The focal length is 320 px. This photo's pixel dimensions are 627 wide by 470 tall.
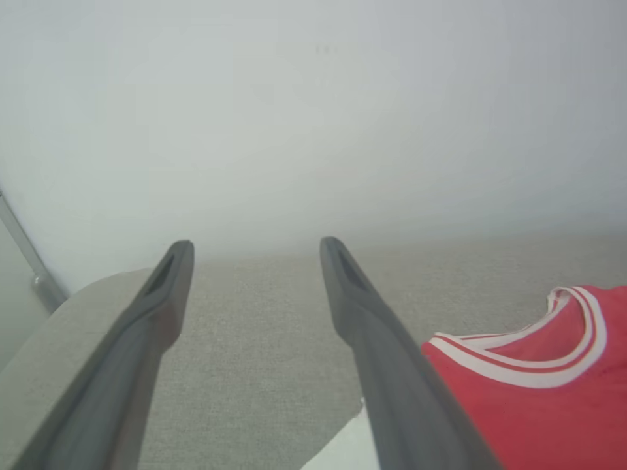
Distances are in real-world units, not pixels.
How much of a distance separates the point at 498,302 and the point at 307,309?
0.642 feet

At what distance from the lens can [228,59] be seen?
47.8 cm

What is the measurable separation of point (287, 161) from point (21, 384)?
0.47 metres

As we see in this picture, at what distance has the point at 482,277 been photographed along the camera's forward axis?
0.39 m

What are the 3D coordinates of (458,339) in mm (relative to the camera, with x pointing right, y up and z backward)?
(126, -92, -298)

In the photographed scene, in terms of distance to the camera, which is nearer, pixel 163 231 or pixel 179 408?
pixel 179 408

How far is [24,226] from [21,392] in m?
0.50

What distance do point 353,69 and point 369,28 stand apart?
59mm

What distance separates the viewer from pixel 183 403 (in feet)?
0.87

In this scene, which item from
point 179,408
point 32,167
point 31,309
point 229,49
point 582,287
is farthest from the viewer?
point 31,309

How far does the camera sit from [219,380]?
28.2cm

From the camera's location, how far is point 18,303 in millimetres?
601

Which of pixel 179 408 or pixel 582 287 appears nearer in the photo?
pixel 179 408

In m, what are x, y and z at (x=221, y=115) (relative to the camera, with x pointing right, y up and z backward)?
(-0.155, 0.203, -0.519)

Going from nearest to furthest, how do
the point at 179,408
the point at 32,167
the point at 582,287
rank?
the point at 179,408 < the point at 582,287 < the point at 32,167

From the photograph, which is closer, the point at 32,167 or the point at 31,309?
the point at 32,167

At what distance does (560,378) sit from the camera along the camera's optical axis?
25.8 cm

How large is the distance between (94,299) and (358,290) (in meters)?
0.46

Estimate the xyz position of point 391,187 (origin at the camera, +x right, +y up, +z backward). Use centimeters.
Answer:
(13.9, 8.6, -59.7)

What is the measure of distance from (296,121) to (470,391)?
1.437ft

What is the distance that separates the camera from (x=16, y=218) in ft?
1.97

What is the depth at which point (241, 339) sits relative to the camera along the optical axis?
322 millimetres

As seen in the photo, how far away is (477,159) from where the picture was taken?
0.58 metres
